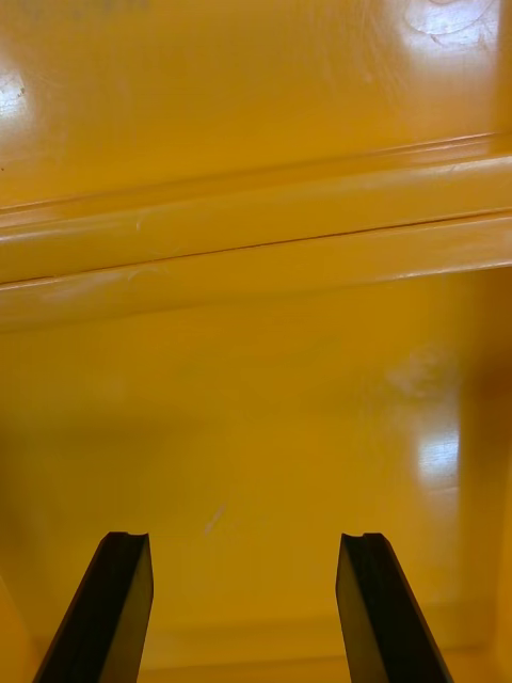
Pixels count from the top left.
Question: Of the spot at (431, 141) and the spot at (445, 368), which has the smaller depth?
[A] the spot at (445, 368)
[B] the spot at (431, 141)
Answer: B

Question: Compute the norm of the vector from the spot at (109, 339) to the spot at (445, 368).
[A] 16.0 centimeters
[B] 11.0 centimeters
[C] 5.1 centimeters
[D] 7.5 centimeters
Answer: A

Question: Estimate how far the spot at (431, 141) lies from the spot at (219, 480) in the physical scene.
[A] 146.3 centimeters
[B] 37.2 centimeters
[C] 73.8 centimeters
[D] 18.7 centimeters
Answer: D

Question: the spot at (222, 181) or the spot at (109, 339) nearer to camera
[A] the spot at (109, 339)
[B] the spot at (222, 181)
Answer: B

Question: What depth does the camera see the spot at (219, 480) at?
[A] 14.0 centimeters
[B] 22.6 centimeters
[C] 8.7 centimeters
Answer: B

